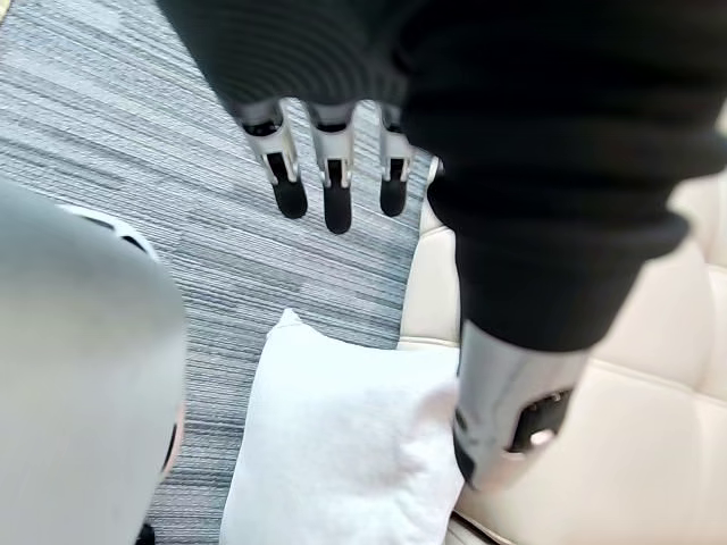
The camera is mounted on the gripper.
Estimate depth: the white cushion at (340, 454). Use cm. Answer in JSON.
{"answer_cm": 36.1}

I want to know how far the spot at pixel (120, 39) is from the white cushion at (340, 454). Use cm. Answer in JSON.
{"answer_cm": 64.4}

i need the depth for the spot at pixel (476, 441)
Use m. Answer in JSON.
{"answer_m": 0.084}

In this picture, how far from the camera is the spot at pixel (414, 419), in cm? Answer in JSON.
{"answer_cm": 33.1}

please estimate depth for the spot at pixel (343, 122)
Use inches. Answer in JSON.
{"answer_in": 5.3}

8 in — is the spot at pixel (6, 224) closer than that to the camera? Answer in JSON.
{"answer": true}

